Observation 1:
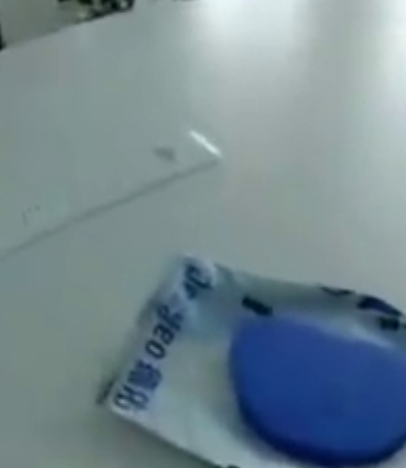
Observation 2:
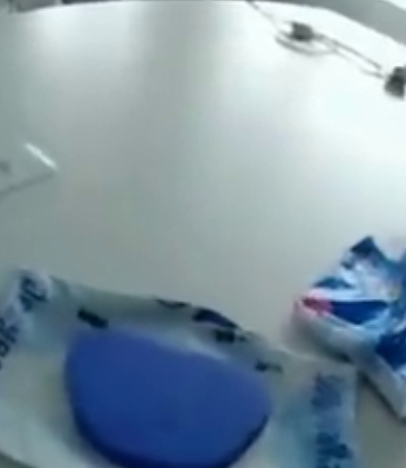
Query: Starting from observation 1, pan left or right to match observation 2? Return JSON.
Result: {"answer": "right"}
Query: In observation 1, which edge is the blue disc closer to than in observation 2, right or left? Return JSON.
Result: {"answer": "right"}
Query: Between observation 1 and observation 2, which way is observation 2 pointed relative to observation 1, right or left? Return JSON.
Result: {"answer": "right"}
